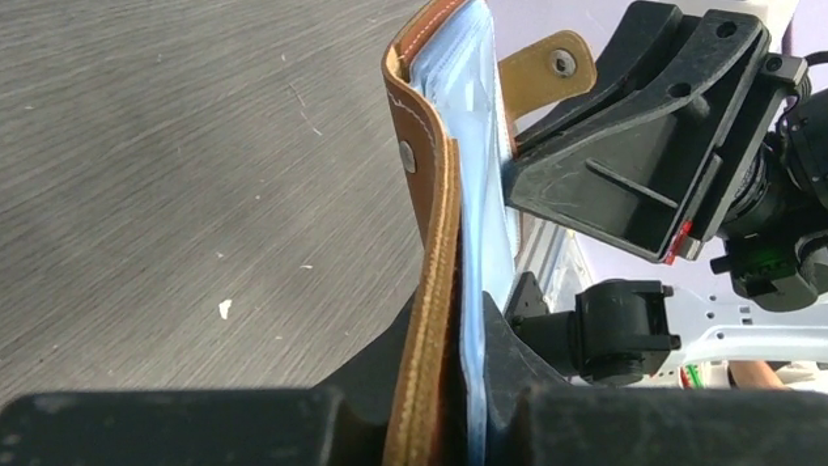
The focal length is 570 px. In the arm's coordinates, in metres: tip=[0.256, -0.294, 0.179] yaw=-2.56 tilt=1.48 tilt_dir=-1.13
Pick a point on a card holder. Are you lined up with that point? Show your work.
Card holder: pixel (424, 447)
Going straight down, the gripper lands at: (99, 383)
Gap right in the image ≈ -0.063 m (as if seen from straight overhead; perspective puts the point's pixel right of the landing spot)
Gap up in the image ≈ -0.048 m
Image right, in the arm's axes = (cos(yaw), sin(yaw)) = (cos(-2.56), sin(-2.56)) = (-0.836, -0.549)
Image up, in the arm's axes = (-sin(yaw), cos(yaw)) = (0.549, -0.836)
Move = gap right * image right + gap up * image up = -0.063 * (-0.836, -0.549) + (-0.048) * (0.549, -0.836) = (0.026, 0.075) m
New position = tip + move = (0.256, -0.294) + (0.026, 0.075) = (0.282, -0.219) m
Distance to move = sqrt(0.026^2 + 0.075^2) = 0.079 m
Lined up (within 0.02 m)? 0.079 >= 0.02, so no
